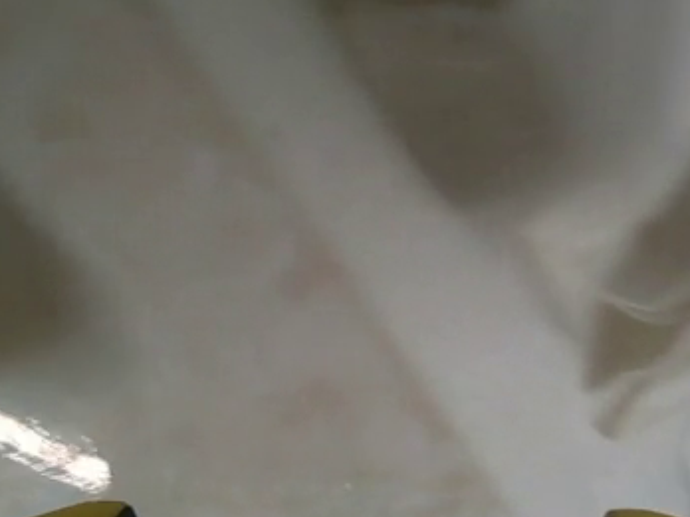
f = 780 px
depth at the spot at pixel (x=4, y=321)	9.9 cm
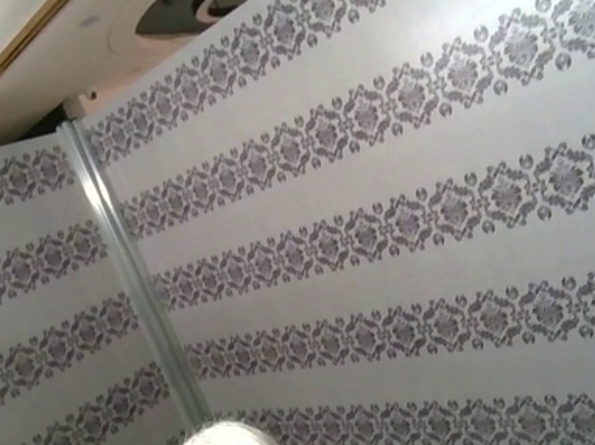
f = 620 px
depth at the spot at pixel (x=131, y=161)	97.6 cm
